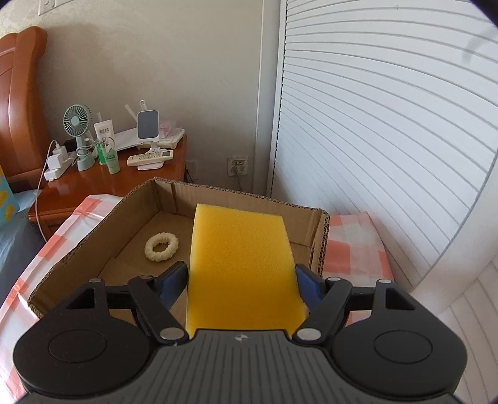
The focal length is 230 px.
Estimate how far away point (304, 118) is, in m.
0.587
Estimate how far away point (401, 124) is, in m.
0.261
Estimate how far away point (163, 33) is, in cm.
57.4
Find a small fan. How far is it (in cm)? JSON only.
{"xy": [77, 119], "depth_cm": 53.4}
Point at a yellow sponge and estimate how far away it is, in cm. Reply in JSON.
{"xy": [242, 284], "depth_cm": 11.8}
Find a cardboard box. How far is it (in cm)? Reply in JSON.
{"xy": [159, 205], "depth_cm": 34.9}
